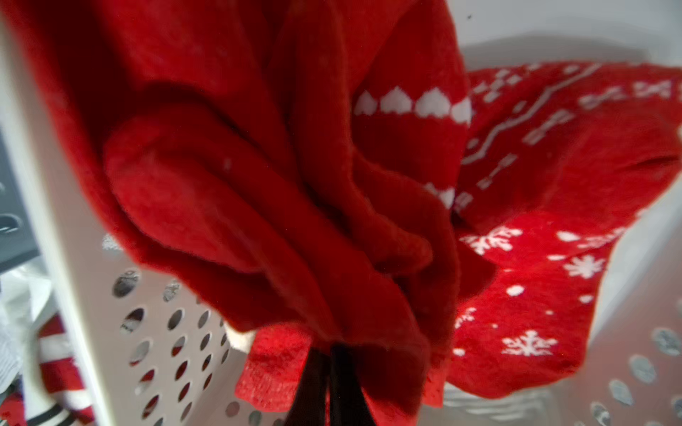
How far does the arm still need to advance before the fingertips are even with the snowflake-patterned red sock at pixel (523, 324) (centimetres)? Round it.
Roughly 2 cm ahead of the tips.
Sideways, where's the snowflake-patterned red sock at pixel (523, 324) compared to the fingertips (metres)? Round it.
0.10 m to the right.
